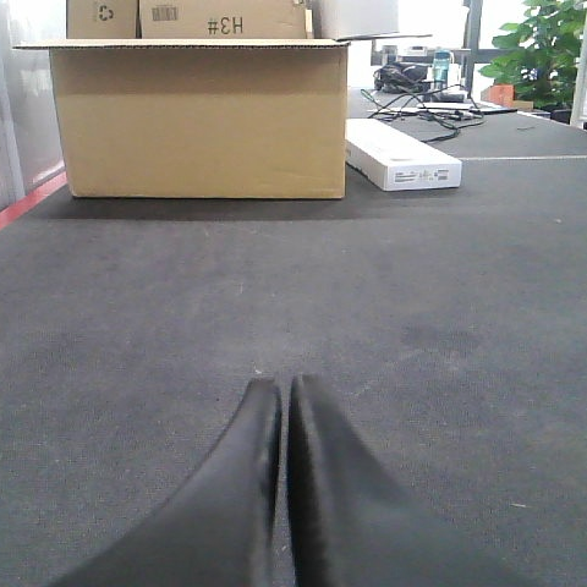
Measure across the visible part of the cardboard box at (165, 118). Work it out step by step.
Actual span ≈ 44.6 cm
Endpoints: (58, 118), (344, 118)
Span in pixels = 344 - 58 = 286 px
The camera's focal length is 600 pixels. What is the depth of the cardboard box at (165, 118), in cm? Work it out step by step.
Distance from the camera = focal length · actual span / span in pixels = 600 · 44.6 / 286 = 93.6 cm
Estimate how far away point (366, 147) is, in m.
1.180
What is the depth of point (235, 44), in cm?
83.3
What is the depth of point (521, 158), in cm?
131.8
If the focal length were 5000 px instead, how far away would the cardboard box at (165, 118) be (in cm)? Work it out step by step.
Distance from the camera = focal length · actual span / span in pixels = 5000 · 44.6 / 286 = 779.7 cm
